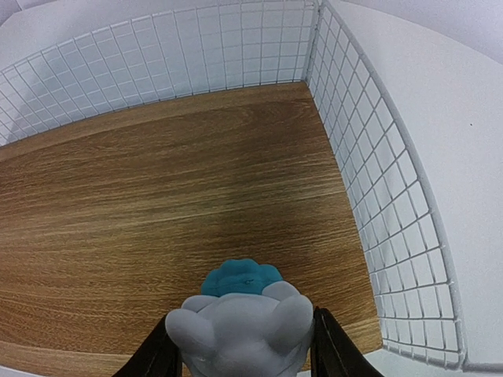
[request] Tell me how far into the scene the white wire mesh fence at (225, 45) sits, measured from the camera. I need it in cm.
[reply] 16.1 cm
